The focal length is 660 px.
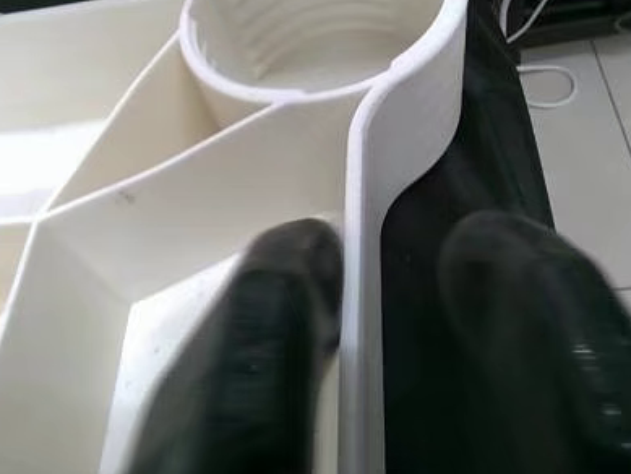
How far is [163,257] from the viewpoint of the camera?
14.7cm

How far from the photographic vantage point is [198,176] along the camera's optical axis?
138mm

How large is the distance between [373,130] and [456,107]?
0.109 feet

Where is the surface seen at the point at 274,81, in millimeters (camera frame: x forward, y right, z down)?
(170, -11, -41)

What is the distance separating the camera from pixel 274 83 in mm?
169

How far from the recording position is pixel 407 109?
13.3 centimetres

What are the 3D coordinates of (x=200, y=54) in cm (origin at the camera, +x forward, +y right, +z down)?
(14.7, -2.6, -4.1)

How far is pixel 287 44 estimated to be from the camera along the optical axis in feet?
0.587

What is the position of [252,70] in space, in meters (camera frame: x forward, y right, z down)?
(0.173, -0.017, -0.044)

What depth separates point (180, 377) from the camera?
0.069m

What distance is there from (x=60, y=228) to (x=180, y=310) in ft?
0.102

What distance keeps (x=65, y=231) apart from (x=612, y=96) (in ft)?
3.274

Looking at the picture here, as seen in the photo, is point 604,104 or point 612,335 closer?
point 612,335

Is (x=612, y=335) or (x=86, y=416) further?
(x=86, y=416)

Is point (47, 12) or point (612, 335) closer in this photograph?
point (612, 335)

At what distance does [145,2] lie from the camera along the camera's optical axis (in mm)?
179

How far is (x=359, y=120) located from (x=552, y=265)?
0.055 meters

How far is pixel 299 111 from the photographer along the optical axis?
0.432 ft

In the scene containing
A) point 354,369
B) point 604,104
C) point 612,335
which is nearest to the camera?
point 612,335

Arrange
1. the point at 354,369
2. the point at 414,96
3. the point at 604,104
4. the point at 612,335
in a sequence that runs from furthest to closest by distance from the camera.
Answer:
the point at 604,104, the point at 414,96, the point at 354,369, the point at 612,335

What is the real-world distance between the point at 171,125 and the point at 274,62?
36 millimetres

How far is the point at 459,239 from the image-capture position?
0.324 feet

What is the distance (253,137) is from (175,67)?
4.2cm
